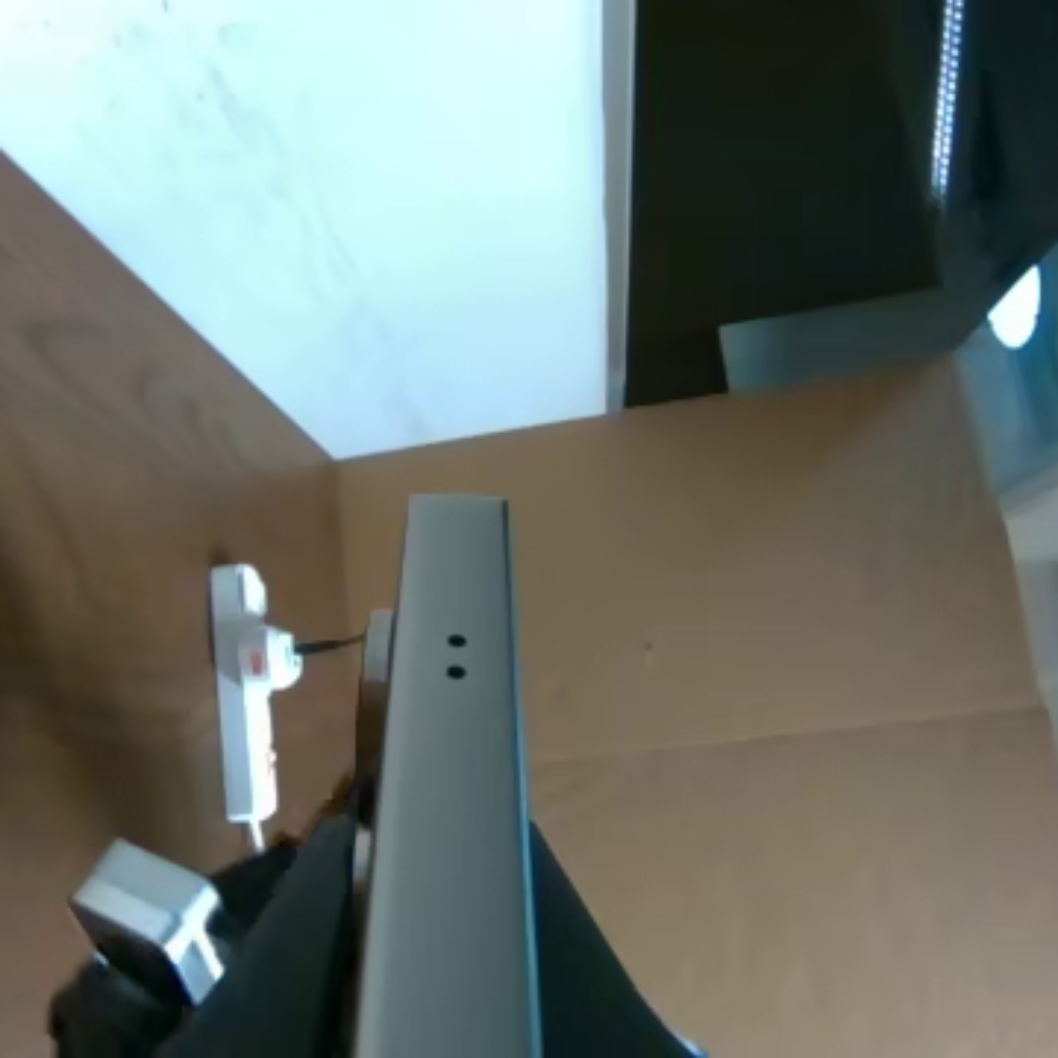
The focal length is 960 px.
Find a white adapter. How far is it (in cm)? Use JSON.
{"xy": [260, 662], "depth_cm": 76.1}
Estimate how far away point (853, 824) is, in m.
1.036
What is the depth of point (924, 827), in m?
1.020
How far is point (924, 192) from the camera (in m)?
0.932
